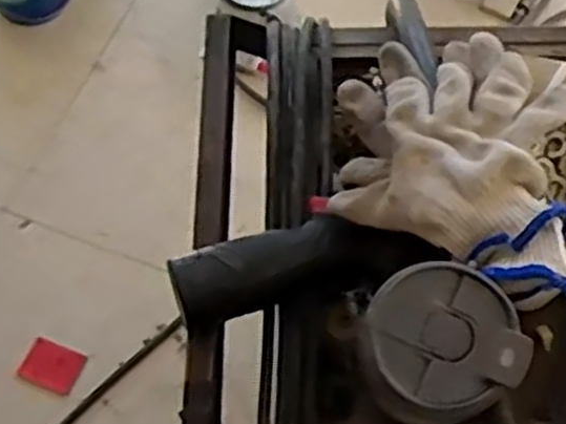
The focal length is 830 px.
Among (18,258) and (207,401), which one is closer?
(207,401)

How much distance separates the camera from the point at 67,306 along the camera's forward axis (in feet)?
5.33

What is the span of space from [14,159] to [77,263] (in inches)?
10.26

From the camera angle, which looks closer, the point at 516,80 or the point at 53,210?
the point at 516,80

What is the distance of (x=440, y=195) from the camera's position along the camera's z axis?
1.735 ft

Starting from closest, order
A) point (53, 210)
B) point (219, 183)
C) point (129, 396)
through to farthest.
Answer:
1. point (219, 183)
2. point (129, 396)
3. point (53, 210)

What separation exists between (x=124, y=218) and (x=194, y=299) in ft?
4.15

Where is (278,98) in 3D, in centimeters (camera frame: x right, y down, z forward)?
(-0.2, -9.0, 67.1)

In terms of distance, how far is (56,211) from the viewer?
1747 mm

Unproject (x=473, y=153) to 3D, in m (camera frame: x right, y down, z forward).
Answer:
(0.123, -0.038, 0.531)

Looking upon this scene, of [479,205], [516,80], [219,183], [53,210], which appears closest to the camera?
[479,205]

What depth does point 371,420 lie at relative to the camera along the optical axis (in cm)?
60.3

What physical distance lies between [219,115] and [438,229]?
8.94 inches

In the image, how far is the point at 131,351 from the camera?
157.8 centimetres

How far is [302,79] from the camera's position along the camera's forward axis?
2.247ft

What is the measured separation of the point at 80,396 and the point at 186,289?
3.489ft

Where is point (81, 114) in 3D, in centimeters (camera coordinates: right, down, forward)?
(-40.8, -20.1, 181.2)

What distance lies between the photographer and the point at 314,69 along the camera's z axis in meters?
0.70

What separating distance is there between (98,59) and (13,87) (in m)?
0.18

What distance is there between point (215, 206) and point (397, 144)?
0.548ft

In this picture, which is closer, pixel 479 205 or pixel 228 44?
pixel 479 205

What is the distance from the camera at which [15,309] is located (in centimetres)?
163.3

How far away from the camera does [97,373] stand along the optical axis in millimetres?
1576
